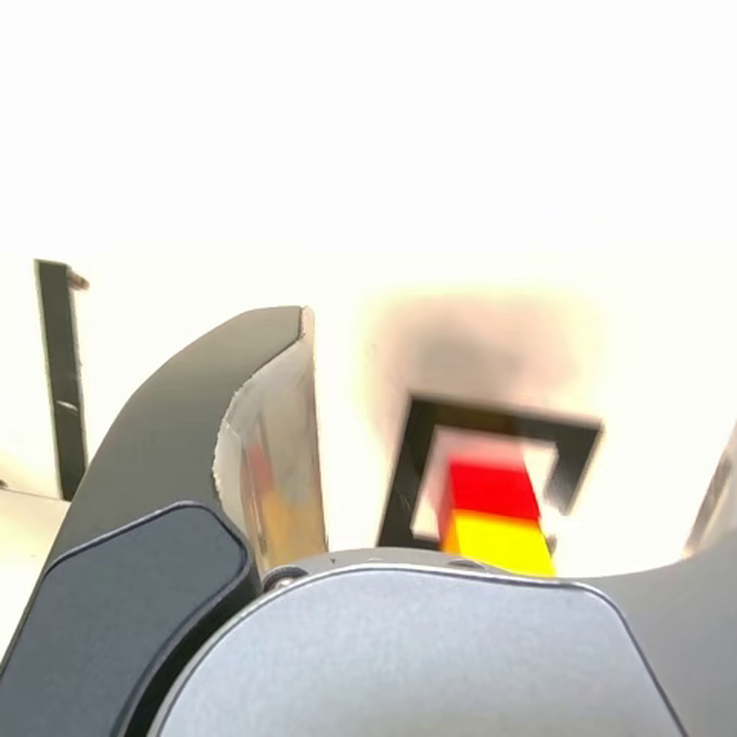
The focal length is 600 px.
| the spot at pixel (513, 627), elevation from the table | 22.8 centimeters |
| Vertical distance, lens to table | 26.7 centimeters |
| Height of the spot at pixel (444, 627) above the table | 22.8 centimeters |
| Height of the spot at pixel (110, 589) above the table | 22.2 centimeters |
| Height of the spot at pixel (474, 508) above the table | 3.7 centimeters |
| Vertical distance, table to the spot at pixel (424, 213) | 0.0 centimeters |
